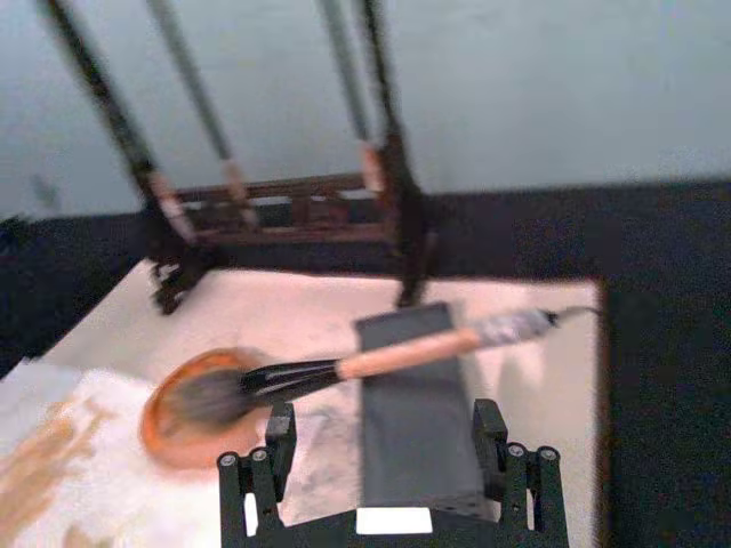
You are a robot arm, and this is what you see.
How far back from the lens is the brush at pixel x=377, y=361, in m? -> 0.24m
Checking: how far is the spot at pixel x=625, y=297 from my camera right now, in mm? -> 318mm
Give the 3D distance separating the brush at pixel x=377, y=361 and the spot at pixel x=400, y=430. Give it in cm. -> 4cm
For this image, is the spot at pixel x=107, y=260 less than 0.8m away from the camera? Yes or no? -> Yes
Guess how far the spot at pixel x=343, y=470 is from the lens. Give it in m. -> 0.27m
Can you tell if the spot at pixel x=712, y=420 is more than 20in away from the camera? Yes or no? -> No
